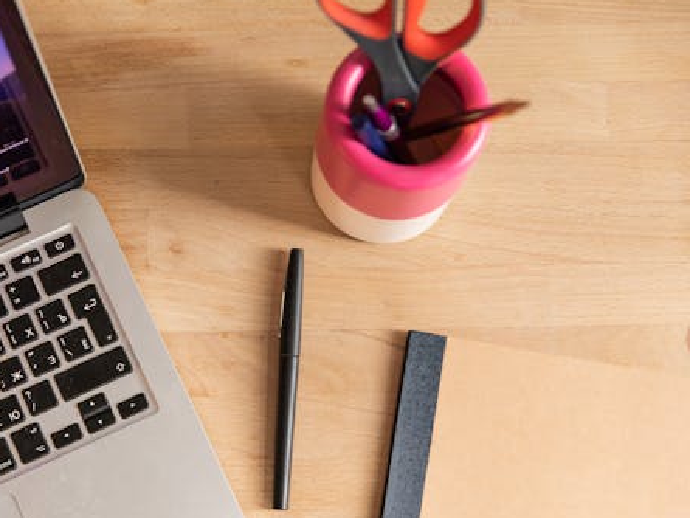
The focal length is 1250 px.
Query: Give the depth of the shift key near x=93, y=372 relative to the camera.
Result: 66.4cm
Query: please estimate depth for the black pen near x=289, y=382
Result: 67.3cm
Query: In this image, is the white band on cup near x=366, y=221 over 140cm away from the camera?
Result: nope
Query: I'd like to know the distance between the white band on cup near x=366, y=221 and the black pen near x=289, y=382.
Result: 9.5cm
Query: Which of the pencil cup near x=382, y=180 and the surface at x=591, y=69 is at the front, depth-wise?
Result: the pencil cup near x=382, y=180
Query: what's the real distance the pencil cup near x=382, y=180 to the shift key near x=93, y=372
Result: 18.3cm
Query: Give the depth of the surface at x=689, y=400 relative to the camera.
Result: 66.8cm
